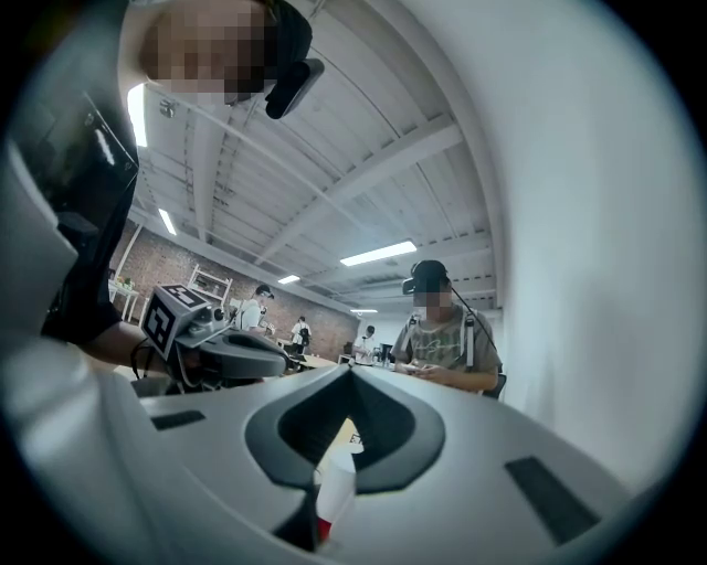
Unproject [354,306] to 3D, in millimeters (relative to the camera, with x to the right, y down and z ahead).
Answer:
(36, 737, 4940)

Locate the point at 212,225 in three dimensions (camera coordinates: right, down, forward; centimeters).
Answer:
(-320.0, -128.2, 303.8)

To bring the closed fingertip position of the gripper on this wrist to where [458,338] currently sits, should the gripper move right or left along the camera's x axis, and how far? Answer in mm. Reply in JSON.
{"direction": "right", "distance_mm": 486}

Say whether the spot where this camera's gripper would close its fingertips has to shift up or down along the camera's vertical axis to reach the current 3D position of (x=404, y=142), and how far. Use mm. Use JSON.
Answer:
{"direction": "up", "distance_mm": 1308}

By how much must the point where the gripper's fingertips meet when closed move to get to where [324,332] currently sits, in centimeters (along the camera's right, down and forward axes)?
(-86.4, 150.6, 480.6)

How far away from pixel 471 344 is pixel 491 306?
4.77 m

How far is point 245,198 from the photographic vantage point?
231.5 centimetres

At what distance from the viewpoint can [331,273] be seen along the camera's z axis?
423.8cm

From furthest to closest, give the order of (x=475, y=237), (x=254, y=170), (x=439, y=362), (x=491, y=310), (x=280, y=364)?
(x=491, y=310)
(x=475, y=237)
(x=254, y=170)
(x=439, y=362)
(x=280, y=364)

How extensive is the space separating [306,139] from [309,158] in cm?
23.2

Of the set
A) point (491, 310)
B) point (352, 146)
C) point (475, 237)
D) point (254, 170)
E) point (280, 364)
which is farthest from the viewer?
point (491, 310)

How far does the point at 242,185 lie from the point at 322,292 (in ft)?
11.61

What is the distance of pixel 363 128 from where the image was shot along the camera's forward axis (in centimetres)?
129.3

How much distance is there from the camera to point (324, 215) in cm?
221.3

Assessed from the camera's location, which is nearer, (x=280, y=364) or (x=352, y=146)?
(x=280, y=364)

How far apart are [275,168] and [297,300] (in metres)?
3.75

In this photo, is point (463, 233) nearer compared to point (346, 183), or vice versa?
point (346, 183)

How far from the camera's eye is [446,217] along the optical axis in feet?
6.99

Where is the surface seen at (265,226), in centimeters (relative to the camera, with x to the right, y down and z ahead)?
(-170.7, -107.8, 296.4)

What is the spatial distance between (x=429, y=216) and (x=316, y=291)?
3800mm

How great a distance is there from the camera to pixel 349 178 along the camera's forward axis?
1680mm

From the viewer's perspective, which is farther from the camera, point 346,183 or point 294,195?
point 294,195

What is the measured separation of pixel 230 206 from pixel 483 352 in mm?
3784

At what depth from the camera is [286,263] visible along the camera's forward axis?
424.1 cm

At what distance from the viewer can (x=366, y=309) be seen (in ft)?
15.72

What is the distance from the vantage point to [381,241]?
2896 millimetres

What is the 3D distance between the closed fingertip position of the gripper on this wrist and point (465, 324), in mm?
764
